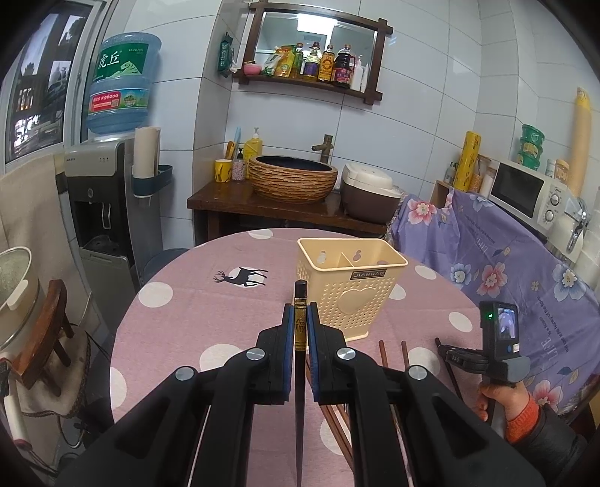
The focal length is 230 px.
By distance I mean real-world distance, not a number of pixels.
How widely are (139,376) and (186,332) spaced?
0.356ft

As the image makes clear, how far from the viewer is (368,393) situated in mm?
55

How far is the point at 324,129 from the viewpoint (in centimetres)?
108.5

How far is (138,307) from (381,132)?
1.297 m

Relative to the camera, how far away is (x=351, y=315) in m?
0.315

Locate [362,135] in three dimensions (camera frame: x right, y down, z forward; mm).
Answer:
(336, -628, 1102)

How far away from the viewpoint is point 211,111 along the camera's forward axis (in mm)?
807

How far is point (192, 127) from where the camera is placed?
2.327ft

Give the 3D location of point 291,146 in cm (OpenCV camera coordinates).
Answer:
(-4.6, -55.4, 112.9)

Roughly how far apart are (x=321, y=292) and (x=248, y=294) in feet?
0.632

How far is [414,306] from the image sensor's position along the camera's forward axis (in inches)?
17.71

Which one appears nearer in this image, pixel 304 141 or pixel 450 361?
pixel 450 361

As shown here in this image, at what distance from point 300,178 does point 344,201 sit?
0.192 meters

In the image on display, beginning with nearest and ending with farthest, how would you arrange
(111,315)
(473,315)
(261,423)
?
(261,423)
(473,315)
(111,315)

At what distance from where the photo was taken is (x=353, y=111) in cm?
103.4

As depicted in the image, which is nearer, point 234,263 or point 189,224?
point 234,263

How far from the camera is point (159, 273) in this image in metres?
0.407

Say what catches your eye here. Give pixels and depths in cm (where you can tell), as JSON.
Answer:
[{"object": "table", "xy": [188, 318], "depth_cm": 33.0}, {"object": "holder", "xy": [351, 289], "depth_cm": 27.7}, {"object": "black chopstick", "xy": [300, 300]}]
